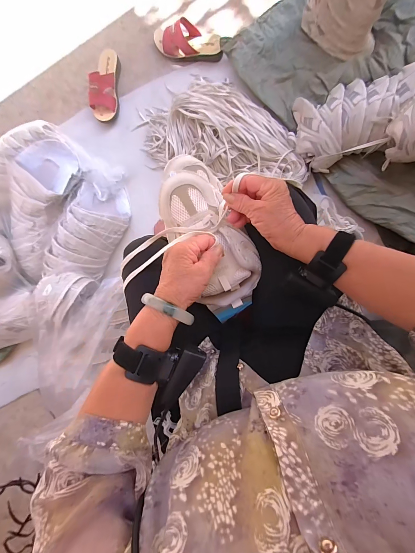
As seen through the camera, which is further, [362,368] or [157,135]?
[157,135]

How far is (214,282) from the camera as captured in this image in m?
0.37

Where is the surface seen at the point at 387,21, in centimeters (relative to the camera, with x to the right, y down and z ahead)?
(54.3, -76.9, 74.8)

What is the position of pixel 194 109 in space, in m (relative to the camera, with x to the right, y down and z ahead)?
(-0.039, -0.483, 0.719)

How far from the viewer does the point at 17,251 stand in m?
0.74

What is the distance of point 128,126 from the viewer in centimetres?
84.7

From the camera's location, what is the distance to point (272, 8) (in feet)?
2.61

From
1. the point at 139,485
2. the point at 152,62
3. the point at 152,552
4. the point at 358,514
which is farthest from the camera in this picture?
the point at 152,62

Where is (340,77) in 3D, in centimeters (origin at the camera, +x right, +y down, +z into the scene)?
(40.4, -60.4, 75.3)

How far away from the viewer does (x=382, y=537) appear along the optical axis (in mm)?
138

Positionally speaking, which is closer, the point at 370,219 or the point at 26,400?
the point at 370,219

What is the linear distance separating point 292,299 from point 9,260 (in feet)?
2.58

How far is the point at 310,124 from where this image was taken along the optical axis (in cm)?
68.3

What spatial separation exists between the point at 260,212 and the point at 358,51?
32.46 inches

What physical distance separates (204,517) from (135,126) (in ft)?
3.23

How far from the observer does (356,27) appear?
68.5 centimetres

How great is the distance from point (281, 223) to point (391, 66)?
838 millimetres

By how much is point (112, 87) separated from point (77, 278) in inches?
26.28

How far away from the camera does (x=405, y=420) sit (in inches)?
6.62

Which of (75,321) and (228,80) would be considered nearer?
(75,321)

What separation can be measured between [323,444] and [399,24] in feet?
3.73

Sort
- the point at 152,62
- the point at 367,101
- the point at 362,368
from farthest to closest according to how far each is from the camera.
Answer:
the point at 152,62, the point at 367,101, the point at 362,368

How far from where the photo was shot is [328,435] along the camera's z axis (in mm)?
187
